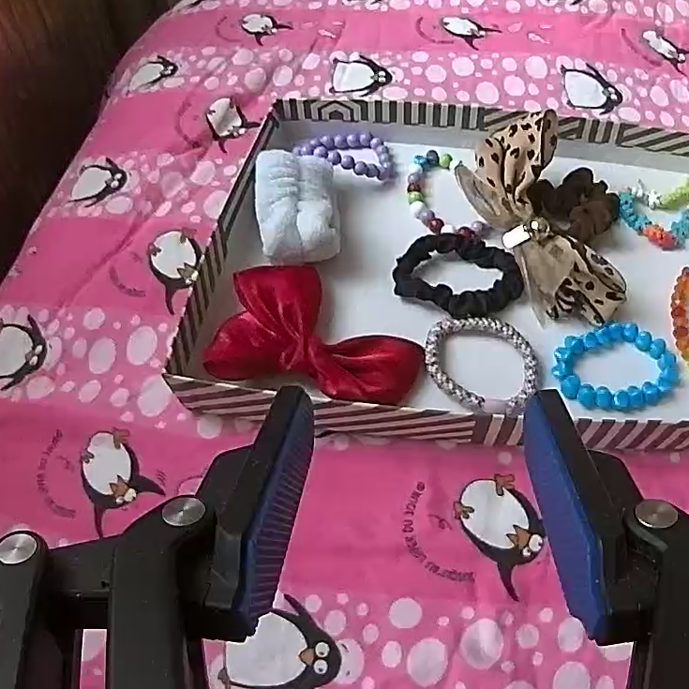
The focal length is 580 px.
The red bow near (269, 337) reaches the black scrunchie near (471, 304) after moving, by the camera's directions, 103mm right, 16mm up and 23mm forward.
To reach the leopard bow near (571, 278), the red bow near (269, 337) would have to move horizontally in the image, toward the right.
